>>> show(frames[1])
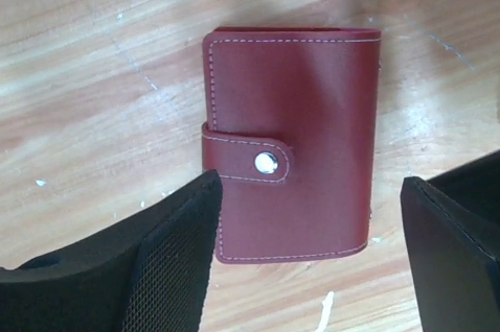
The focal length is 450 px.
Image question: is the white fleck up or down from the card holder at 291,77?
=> Down
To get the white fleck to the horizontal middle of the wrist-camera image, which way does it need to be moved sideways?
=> Left
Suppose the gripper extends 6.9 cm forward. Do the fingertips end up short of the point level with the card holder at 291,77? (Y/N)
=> N
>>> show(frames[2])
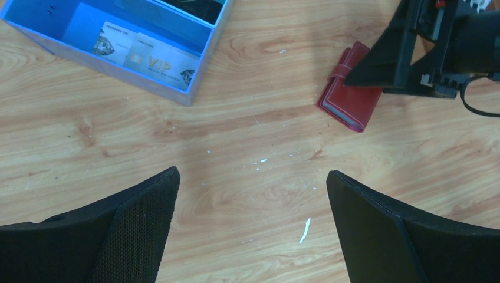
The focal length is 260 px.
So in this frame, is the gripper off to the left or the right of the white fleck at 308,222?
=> Left
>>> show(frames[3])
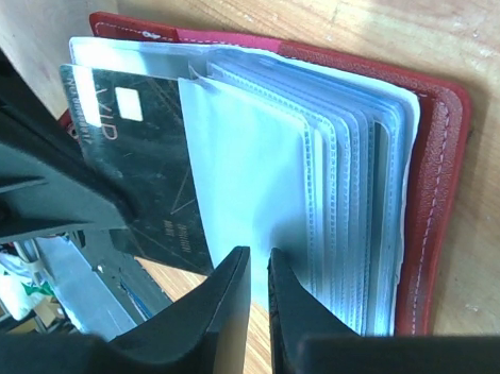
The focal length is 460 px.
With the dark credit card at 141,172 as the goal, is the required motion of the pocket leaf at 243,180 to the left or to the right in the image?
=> Left
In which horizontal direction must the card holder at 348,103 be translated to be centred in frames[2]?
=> Left
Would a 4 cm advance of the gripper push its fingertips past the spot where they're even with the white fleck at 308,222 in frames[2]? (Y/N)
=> N
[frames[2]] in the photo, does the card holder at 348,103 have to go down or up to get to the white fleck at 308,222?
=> Down
